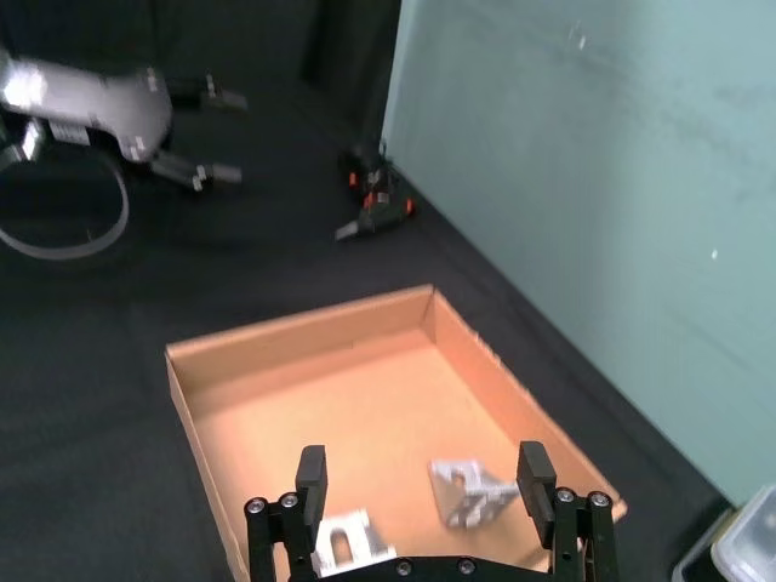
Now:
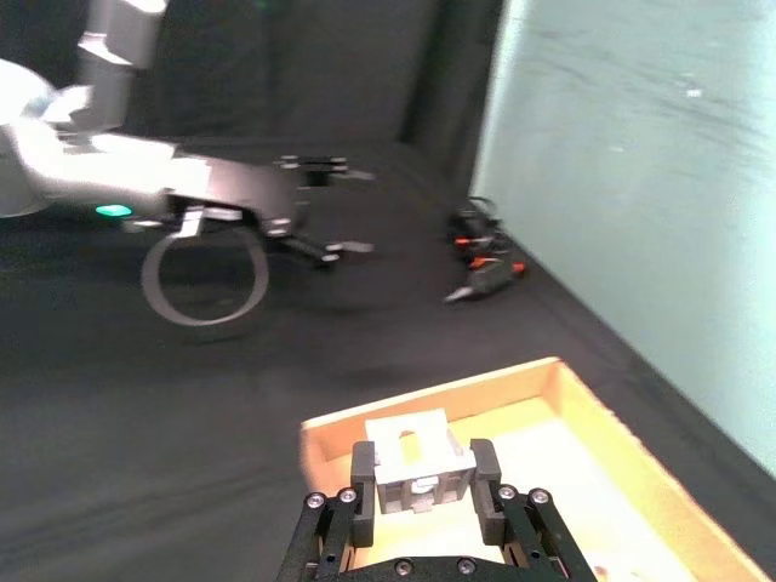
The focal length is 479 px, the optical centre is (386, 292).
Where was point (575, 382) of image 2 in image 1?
[449, 311]
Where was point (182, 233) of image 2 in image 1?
[21, 155]
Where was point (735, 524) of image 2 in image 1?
[582, 431]
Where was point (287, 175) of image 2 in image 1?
[148, 93]
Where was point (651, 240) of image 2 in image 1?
[542, 187]
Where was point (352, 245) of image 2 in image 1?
[223, 171]
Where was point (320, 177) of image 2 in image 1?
[189, 99]
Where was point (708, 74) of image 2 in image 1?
[594, 24]
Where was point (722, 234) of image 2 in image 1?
[601, 181]
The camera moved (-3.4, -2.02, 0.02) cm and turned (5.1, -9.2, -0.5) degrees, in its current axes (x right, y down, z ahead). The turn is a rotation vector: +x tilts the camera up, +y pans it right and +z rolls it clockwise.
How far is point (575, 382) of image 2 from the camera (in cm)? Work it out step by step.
Same point in image 1: (449, 311)
Lens distortion: small
Without the rotation = (449, 311) rotated by (-5.1, 9.2, 0.5) degrees = (530, 356)
Parallax in x = 530 - 575 = -45 px
Pixels from centre = 530 - 386 = 144 px
Depth = (focal length * move right - pixels from centre * move ahead) / parallax = (479 * (-3.4) - 144 * 0.02) / (-45) = (-1628.6 - 2.88) / (-45) = -1631.48 / (-45) = 36.3 cm
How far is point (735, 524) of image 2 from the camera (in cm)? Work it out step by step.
Same point in image 1: (582, 431)
Lens distortion: small
Without the rotation = (582, 431) rotated by (-5.1, 9.2, 0.5) degrees = (686, 495)
Parallax in x = 686 - 735 = -49 px
Pixels from centre = 686 - 386 = 300 px
Depth = (focal length * move right - pixels from centre * move ahead) / parallax = (479 * (-3.4) - 300 * 0.02) / (-49) = (-1628.6 - 6) / (-49) = -1634.6 / (-49) = 33.4 cm
